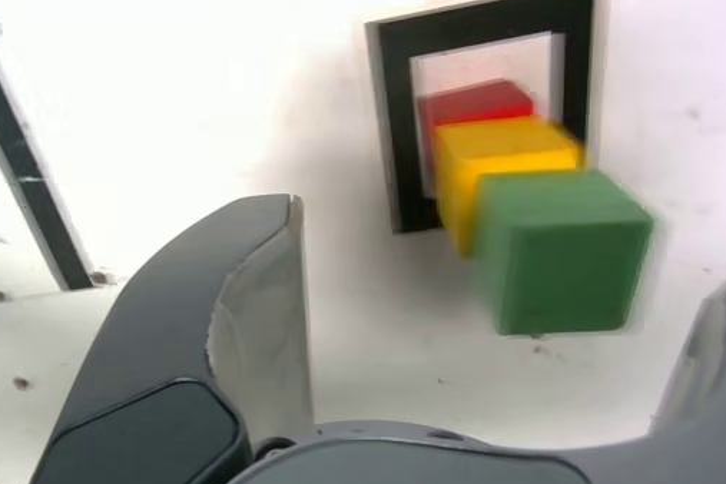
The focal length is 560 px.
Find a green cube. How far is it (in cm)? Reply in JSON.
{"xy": [563, 236], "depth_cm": 16.0}
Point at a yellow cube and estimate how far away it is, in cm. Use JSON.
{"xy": [506, 145], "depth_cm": 19.7}
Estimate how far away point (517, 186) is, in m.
0.179
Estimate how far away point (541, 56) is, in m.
0.248
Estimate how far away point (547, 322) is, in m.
0.176
